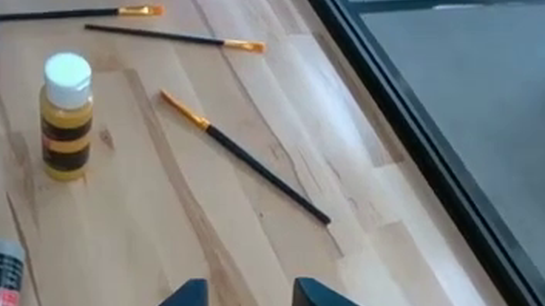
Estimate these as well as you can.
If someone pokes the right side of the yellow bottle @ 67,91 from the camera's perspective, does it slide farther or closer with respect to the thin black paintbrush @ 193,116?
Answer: farther
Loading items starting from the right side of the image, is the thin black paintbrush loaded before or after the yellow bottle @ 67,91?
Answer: before
